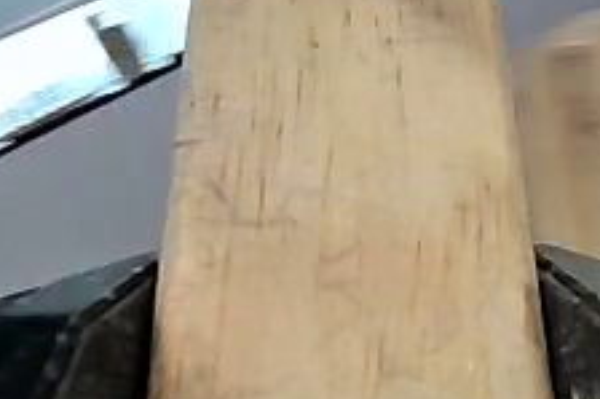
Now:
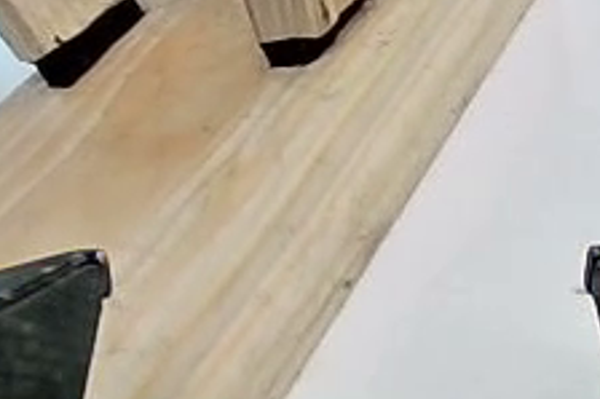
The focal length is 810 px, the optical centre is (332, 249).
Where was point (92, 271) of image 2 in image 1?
on the gripper
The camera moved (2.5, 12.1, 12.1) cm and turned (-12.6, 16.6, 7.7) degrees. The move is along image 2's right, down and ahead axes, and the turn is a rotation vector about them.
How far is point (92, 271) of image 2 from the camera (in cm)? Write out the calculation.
In image 1: it moves with the camera, so can't triangulate
Depth by eye ≈ 9.8 cm
